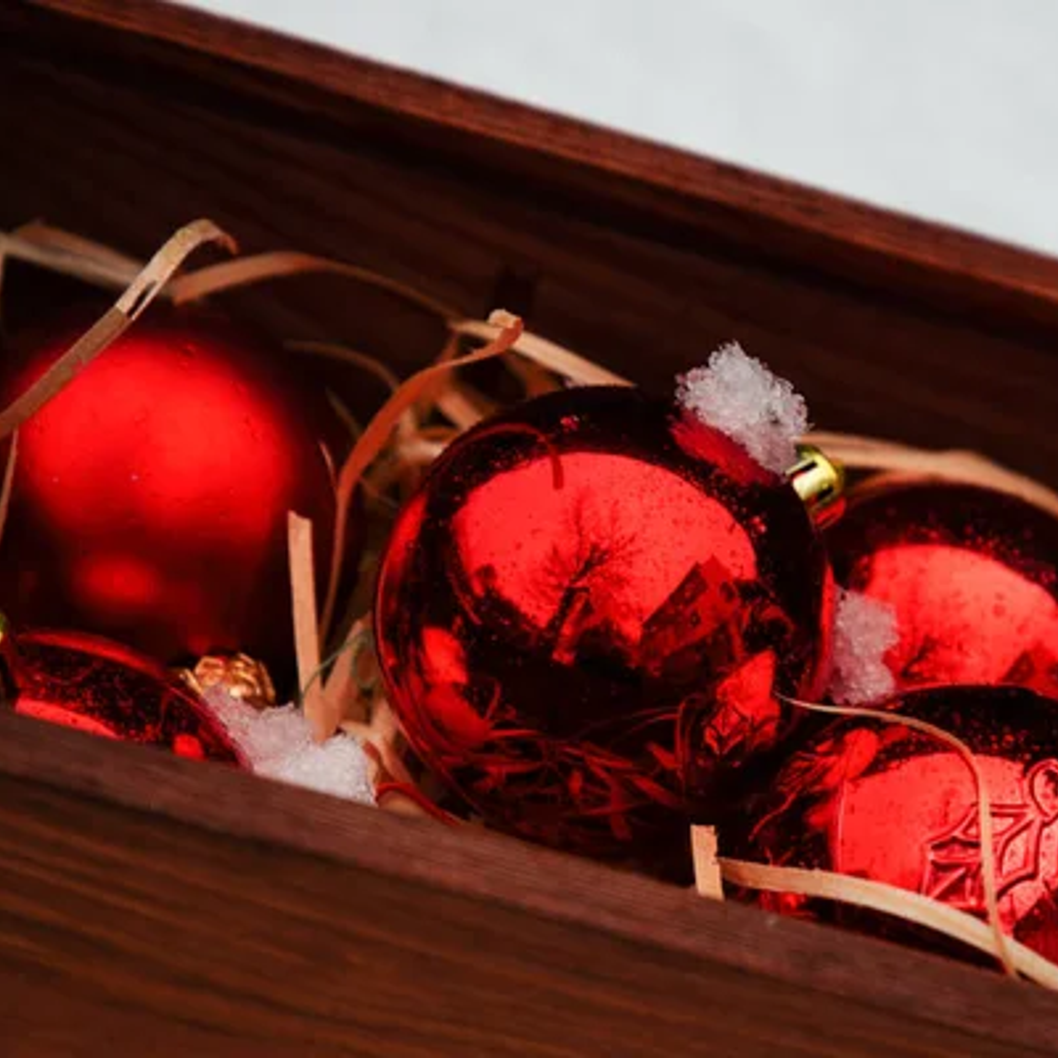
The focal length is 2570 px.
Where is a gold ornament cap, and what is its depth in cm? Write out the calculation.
Position in the image: (234, 678)
Edges: (183, 670), (273, 689)
Size in pixels = √((273 - 183)² + (689 - 670)²) = 92 px
True size ≈ 1.3 cm
Depth = focal length × true size / size in pixels = 2570 × 1.3 / 92 = 36.3 cm
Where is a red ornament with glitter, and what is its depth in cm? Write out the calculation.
Position in the image: (599, 620)
Edges: (556, 842), (646, 398)
Size in pixels = √((646 - 556)² + (842 - 398)²) = 453 px
True size ≈ 5.8 cm
Depth = focal length × true size / size in pixels = 2570 × 5.8 / 453 = 32.9 cm
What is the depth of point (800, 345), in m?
0.406
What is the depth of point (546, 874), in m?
0.293
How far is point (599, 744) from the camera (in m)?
0.326
